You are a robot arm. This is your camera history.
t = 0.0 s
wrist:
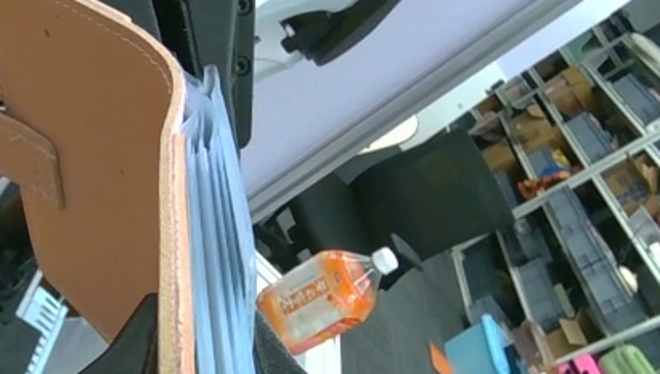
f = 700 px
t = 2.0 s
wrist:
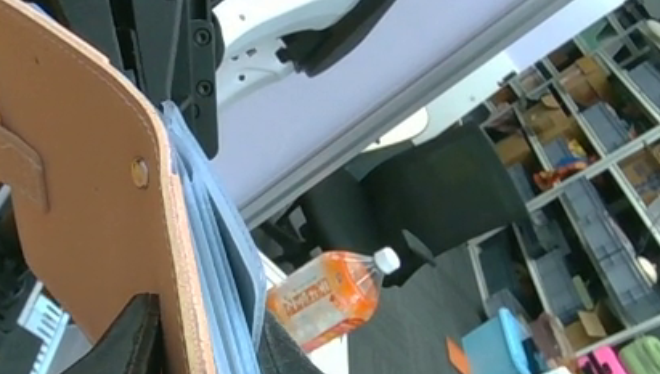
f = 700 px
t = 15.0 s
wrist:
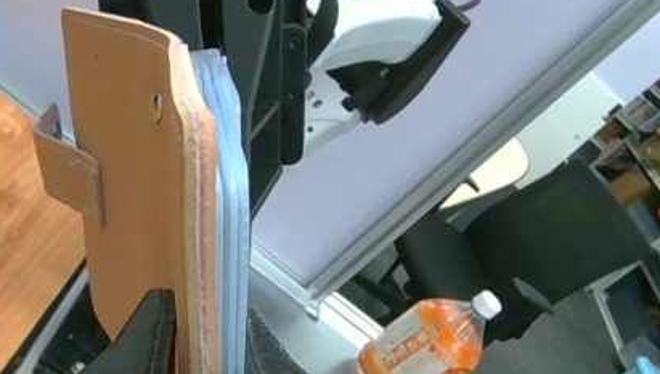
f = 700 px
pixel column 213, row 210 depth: 0.4 ft
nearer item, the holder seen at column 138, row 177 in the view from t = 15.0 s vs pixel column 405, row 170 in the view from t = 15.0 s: the holder seen at column 138, row 177 in the view from t = 15.0 s
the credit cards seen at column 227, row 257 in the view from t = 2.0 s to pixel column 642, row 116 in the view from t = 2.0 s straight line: 18.8 ft
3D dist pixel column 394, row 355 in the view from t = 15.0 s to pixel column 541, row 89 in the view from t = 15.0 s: 1.2 ft
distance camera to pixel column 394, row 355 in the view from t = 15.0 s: 3.0 ft
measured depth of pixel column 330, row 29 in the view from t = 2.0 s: 1.8 ft
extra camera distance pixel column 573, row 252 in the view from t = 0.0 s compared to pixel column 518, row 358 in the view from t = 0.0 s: 2.3 ft
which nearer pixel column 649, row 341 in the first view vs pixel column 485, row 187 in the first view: pixel column 485, row 187 in the first view
